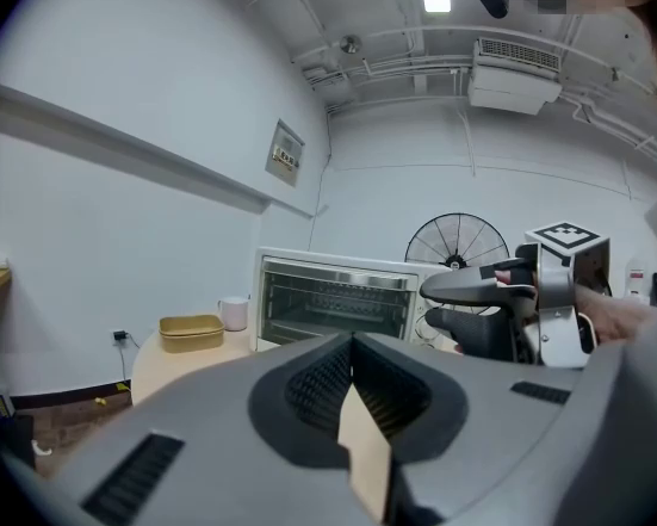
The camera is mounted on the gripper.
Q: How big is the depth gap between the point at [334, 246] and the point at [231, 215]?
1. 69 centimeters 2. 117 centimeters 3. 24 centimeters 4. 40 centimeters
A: 1. 69 centimeters
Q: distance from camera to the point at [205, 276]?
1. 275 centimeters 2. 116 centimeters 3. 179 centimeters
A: 2. 116 centimeters
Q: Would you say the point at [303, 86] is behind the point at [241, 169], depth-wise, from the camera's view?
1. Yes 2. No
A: 1. Yes
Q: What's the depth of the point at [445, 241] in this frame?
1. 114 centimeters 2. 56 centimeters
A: 1. 114 centimeters
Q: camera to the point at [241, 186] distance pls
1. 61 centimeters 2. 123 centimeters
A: 2. 123 centimeters
